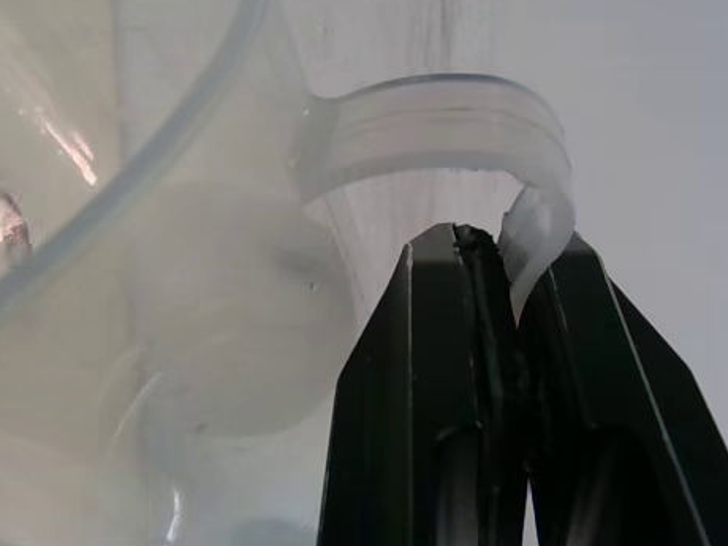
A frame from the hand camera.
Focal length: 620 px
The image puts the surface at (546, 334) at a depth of 6.4 centimetres.
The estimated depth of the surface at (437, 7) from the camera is 49.4 centimetres.
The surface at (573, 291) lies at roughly 6.6 centimetres from the camera.
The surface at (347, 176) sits 6.9 centimetres from the camera.
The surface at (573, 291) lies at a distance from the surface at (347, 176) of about 2.8 centimetres.
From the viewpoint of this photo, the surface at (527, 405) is 6.3 centimetres away.
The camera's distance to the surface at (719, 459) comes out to 5.7 centimetres.
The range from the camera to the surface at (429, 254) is 7.2 centimetres.
